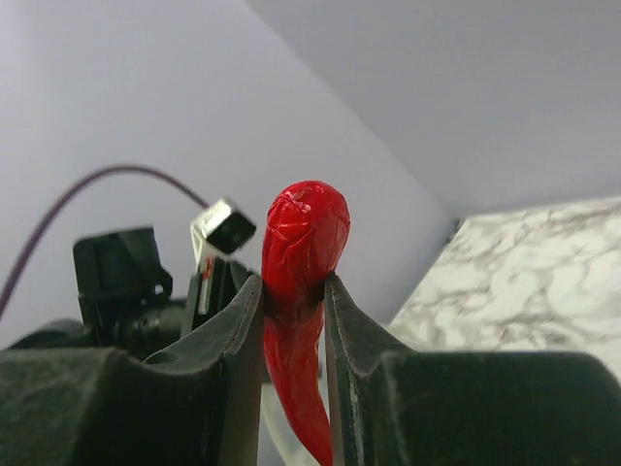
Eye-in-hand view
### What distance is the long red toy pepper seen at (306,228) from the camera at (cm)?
12.4

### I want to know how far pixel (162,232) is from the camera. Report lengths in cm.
62.6

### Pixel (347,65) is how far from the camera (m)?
0.667

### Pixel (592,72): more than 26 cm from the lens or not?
Yes

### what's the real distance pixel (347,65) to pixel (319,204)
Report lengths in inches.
24.3

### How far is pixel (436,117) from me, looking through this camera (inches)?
24.6

